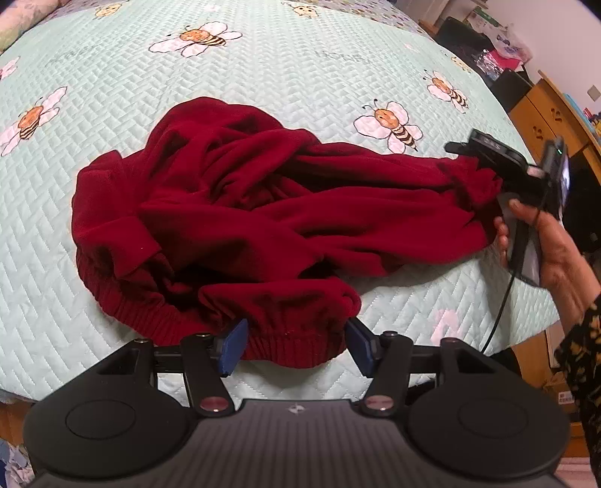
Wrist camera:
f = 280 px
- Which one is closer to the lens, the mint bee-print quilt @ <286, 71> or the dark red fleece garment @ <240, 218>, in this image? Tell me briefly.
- The dark red fleece garment is closer to the camera.
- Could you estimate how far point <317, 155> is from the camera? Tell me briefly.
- 23.0 centimeters from the camera.
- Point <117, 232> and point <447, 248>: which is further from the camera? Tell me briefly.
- Point <447, 248> is further away.
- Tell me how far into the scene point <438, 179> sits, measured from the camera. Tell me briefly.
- It's roughly 26.2 centimeters from the lens.
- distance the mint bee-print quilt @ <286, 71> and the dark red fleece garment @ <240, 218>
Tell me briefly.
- Approximately 32.4 centimeters.
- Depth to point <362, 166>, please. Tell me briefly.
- It's 23.3 centimeters away.
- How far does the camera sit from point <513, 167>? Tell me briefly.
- Close to 23.5 centimeters.
